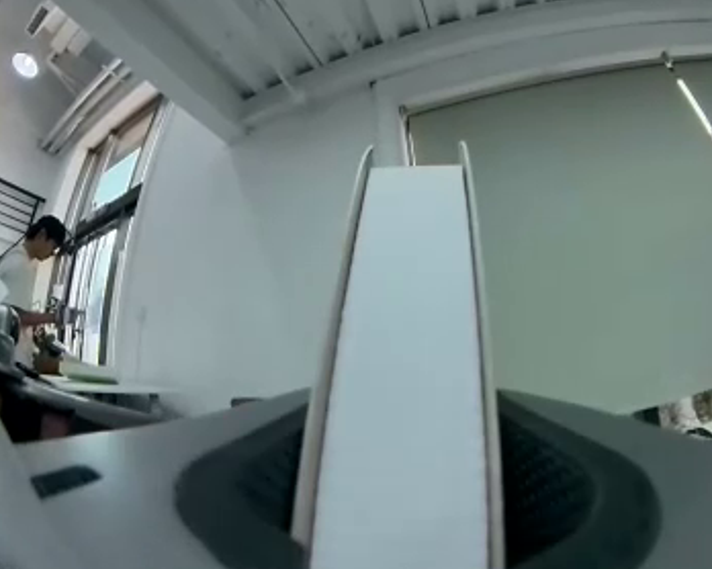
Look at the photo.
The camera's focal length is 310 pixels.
Report the depth value at the spot at column 557, row 254. Answer: 1.17 metres
Pick the farther one: the spot at column 314, row 107 or the spot at column 623, row 103. Answer: the spot at column 314, row 107
Which is nearer to the camera, would you say: the spot at column 246, row 191 or the spot at column 481, row 66? Answer: the spot at column 481, row 66
distance from camera to the spot at column 322, row 217? Answer: 1.57 metres
For this image, determine the depth of the spot at column 232, row 269. Answer: 1.80 metres
